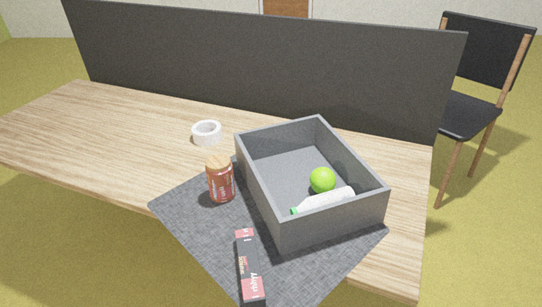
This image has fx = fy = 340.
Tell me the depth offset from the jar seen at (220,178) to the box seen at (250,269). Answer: approximately -16.4 centimetres
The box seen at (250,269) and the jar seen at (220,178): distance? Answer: approximately 27.1 centimetres
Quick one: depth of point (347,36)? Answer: approximately 117.5 centimetres
